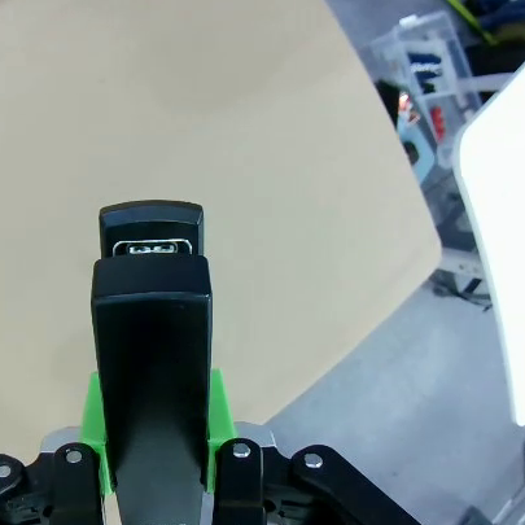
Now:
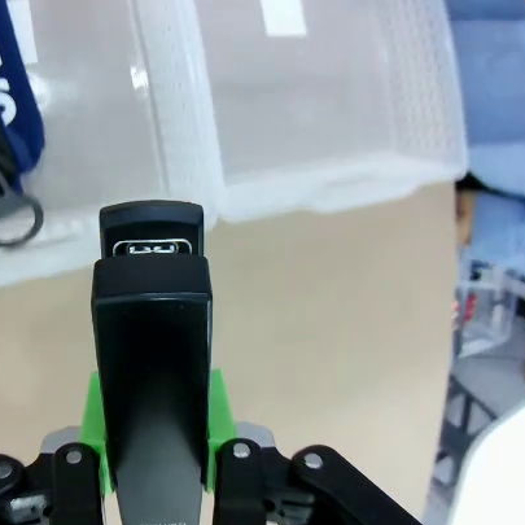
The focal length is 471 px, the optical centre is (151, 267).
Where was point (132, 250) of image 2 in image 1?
moved
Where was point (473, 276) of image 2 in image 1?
[423, 87]
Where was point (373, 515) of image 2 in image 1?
on the gripper
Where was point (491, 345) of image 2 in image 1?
hidden
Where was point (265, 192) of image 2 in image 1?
out of view
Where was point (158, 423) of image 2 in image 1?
moved
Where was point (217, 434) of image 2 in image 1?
on the gripper
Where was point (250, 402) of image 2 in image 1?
[149, 127]
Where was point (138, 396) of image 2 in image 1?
on the gripper
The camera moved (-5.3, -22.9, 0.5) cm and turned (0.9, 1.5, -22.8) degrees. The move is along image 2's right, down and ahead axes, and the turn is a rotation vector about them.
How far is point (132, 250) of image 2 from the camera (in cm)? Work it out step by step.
Same point in image 1: it moved, so can't triangulate
Depth ≈ 12.9 cm
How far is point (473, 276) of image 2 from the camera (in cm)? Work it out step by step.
Same point in image 1: (423, 87)
Lens distortion: too large to triangulate
Depth ≈ 144.9 cm
